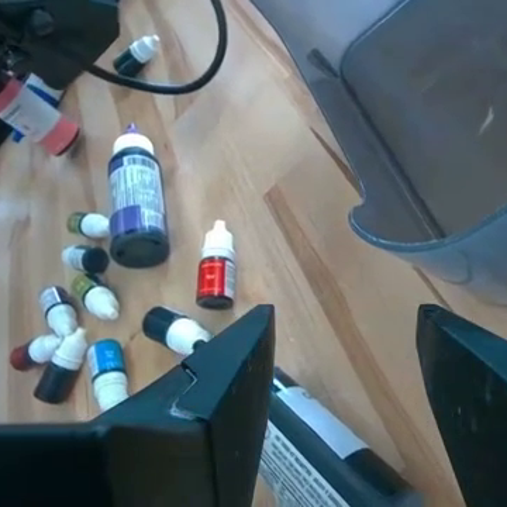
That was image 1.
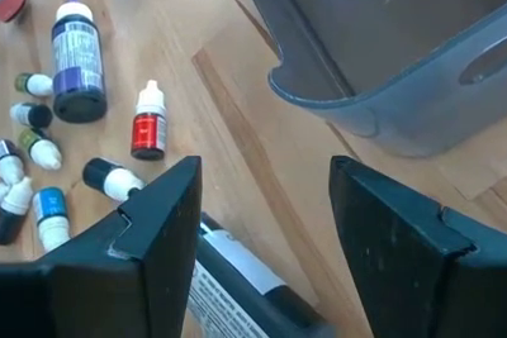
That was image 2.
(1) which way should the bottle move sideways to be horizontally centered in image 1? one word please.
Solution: Right.
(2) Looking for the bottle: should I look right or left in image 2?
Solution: Left.
